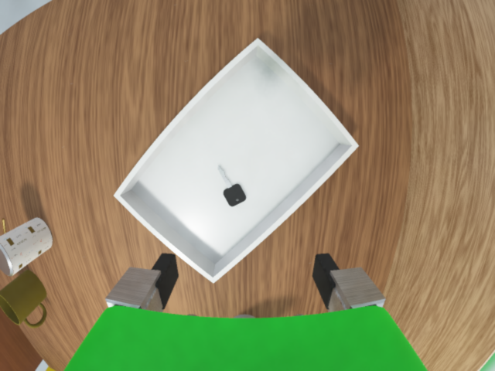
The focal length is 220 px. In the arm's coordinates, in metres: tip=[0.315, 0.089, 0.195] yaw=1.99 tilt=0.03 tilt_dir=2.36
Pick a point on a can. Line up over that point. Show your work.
Can: at (24, 245)
Spot straight below the gripper: (241, 188)
Gap right in the image ~ -0.362 m
Gap up in the image ~ -0.080 m
Image right, in the arm's axes = (cos(yaw), sin(yaw)) = (cos(1.99), sin(1.99)) = (-0.407, 0.913)
Image up, in the arm's axes = (-sin(yaw), cos(yaw)) = (-0.913, -0.407)
Move = gap right * image right + gap up * image up = -0.362 * (-0.407, 0.913) + (-0.080) * (-0.913, -0.407) = (0.220, -0.298) m
New position = tip + move = (0.315, 0.089) + (0.220, -0.298) = (0.535, -0.209) m
Length of the move = sqrt(0.220**2 + (-0.298)**2) = 0.370 m
Lined up before moving (within 0.02 m)? 0.370 >= 0.02, so no
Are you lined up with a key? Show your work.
Key: at (232, 191)
Spot straight below the gripper: (241, 188)
Gap right in the image ~ -0.011 m
Gap up in the image ~ -0.004 m
Image right, in the arm's axes = (cos(yaw), sin(yaw)) = (cos(1.99), sin(1.99)) = (-0.407, 0.913)
Image up, in the arm's axes = (-sin(yaw), cos(yaw)) = (-0.913, -0.407)
Move = gap right * image right + gap up * image up = -0.011 * (-0.407, 0.913) + (-0.004) * (-0.913, -0.407) = (0.008, -0.008) m
New position = tip + move = (0.315, 0.089) + (0.008, -0.008) = (0.323, 0.081) m
Length of the move = sqrt(0.008**2 + (-0.008)**2) = 0.011 m
Lined up (within 0.02 m)? 0.011 < 0.02, so yes
